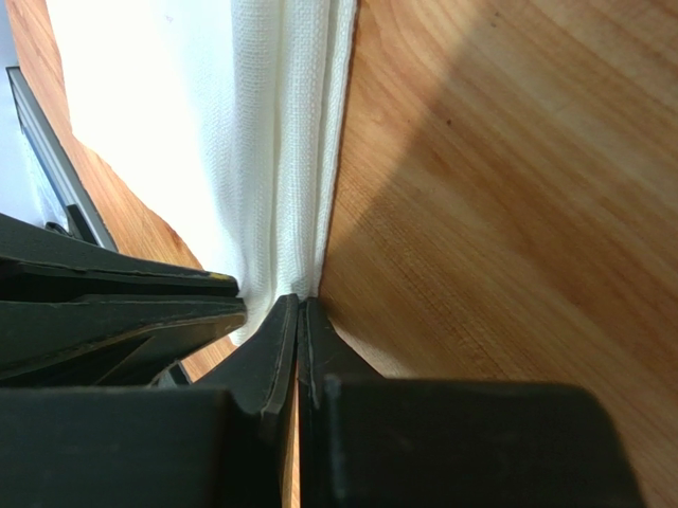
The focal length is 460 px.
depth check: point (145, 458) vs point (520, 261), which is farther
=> Point (520, 261)
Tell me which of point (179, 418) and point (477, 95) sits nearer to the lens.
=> Point (179, 418)
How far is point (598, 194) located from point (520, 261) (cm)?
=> About 1.9 centimeters
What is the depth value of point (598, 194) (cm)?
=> About 7.7 centimeters
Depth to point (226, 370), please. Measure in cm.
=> About 8.4 centimeters
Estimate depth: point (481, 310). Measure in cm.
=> About 10.2 centimeters
